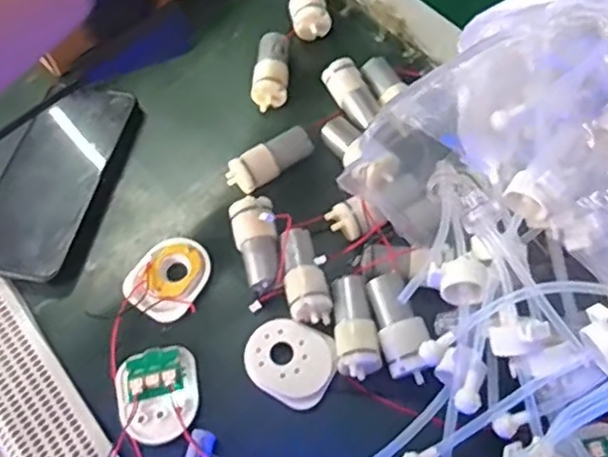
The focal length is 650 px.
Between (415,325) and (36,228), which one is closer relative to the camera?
(415,325)

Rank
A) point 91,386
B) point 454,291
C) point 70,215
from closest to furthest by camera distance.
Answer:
point 454,291, point 91,386, point 70,215

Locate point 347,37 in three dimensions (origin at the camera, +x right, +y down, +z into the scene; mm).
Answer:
(36, -160, 541)

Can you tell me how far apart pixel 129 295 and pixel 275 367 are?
11.1 centimetres

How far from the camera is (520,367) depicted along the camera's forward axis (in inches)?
14.12

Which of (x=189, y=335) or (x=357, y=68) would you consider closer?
(x=189, y=335)

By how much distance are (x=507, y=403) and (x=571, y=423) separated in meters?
0.033

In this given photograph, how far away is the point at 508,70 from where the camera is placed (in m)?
0.420

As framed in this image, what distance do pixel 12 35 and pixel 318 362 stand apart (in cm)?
25.2

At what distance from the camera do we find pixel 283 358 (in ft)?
1.353

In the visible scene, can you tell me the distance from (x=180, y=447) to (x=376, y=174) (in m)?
0.215

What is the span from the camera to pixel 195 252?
452 millimetres

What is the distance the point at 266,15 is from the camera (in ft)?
1.813

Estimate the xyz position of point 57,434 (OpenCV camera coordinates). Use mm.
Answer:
(-154, 129, 412)

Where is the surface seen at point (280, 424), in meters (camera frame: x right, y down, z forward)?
(-0.014, 0.120, 0.402)

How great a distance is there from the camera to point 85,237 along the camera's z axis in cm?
46.6

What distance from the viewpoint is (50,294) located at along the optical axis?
0.453 meters

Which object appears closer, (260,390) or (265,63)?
(260,390)

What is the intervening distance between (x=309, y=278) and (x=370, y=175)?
0.274 feet

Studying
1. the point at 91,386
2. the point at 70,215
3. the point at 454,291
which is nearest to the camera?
the point at 454,291

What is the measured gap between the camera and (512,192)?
1.240 feet

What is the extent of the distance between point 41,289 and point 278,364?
17.7cm

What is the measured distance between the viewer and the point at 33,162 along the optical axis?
0.482m
